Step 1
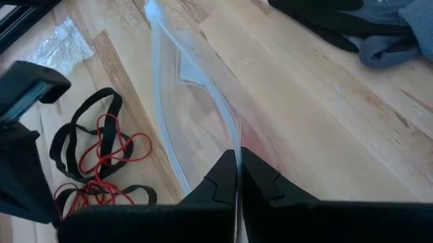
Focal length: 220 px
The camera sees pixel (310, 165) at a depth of twenty-one centimetres.
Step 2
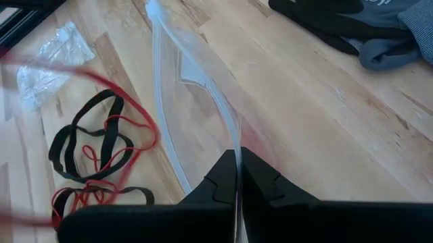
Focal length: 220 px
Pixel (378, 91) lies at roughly twenty-one centimetres from the camera.
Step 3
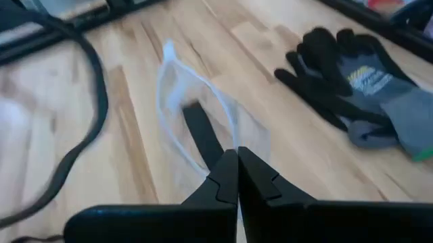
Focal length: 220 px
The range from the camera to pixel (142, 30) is fifty centimetres.
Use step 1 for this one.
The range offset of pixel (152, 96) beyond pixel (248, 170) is twenty-three centimetres.
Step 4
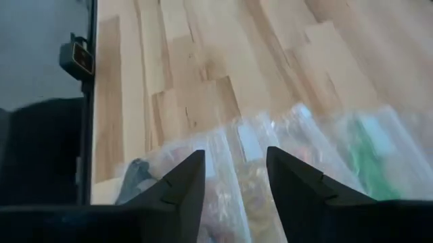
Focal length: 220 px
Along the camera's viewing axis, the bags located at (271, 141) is twenty-six centimetres out.
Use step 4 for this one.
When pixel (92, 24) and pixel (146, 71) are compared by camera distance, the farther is pixel (92, 24).
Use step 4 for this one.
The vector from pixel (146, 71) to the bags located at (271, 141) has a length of twenty-four centimetres.
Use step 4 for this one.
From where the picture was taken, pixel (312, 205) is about six centimetres away.
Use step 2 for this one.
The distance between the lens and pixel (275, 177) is seven centimetres.
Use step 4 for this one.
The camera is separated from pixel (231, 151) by twenty-eight centimetres.
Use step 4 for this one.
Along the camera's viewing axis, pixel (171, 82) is thirty-five centimetres out.
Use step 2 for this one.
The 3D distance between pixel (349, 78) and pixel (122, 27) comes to thirty-seven centimetres.
